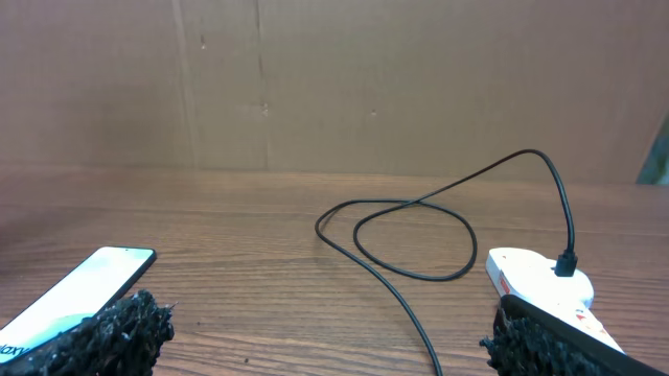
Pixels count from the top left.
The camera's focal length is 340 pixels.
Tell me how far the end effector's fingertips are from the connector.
0.284 m.
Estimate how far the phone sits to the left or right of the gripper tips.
Left by 0.254 m.
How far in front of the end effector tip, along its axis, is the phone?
0.212 m.
